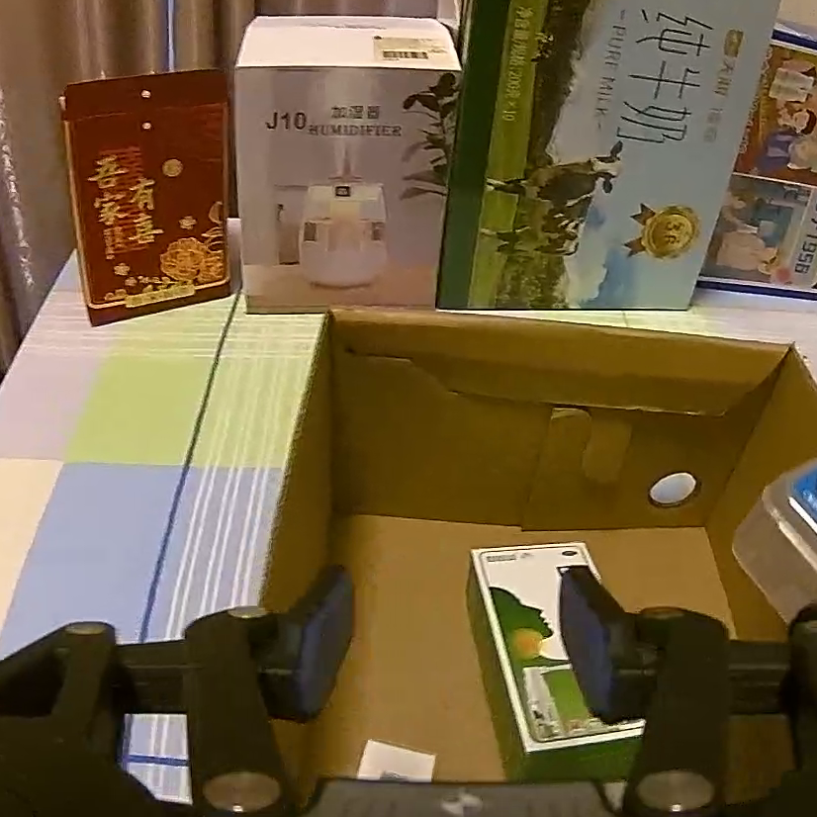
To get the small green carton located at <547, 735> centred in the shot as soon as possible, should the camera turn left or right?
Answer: right
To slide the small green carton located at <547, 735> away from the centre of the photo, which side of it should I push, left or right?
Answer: left
